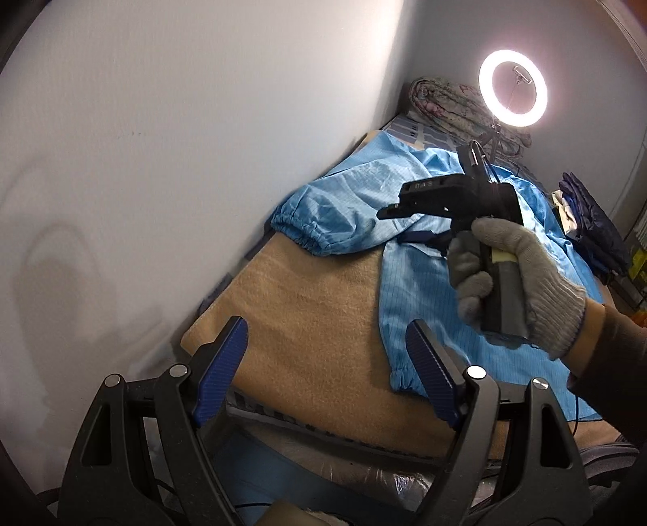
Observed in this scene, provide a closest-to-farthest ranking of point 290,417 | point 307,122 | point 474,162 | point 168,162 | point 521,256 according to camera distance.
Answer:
1. point 168,162
2. point 521,256
3. point 290,417
4. point 474,162
5. point 307,122

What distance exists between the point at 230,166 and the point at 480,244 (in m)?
0.213

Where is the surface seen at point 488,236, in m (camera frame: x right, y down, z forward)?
(0.127, -0.014, 0.162)

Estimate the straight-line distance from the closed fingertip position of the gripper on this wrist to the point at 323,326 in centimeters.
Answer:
8.8

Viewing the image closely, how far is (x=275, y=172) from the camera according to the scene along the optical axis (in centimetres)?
26.3

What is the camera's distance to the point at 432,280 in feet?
0.876

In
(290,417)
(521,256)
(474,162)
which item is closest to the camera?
(521,256)

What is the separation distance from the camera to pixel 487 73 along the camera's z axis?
46.2cm

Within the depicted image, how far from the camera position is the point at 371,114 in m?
0.593

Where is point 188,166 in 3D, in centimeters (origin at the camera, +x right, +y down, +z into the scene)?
(-8.7, -5.7, 13.8)

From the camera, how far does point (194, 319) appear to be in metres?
0.208

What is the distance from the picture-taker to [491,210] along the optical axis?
173 mm

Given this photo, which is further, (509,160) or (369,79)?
(509,160)

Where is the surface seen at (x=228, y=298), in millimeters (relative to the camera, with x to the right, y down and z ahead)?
(-85, 39, 212)

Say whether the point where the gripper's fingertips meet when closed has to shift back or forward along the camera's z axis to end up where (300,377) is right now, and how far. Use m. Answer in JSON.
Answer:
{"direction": "forward", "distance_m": 0.048}

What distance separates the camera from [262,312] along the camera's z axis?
212 mm

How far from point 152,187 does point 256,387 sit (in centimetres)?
16.0

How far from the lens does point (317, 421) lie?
161 mm

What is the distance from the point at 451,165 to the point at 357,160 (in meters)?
0.293

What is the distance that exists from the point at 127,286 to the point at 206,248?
0.083 meters

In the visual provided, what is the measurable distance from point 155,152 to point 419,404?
0.257m

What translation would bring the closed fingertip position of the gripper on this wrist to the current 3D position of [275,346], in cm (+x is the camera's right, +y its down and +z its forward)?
(-3.9, 4.0, 6.3)

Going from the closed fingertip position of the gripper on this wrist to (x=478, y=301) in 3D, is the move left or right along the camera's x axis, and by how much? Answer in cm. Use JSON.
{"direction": "right", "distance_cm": 12.1}

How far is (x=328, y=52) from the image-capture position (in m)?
0.233

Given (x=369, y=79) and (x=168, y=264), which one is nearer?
(x=168, y=264)

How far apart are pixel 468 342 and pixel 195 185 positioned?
28.5 cm

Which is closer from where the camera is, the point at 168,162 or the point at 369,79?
the point at 168,162
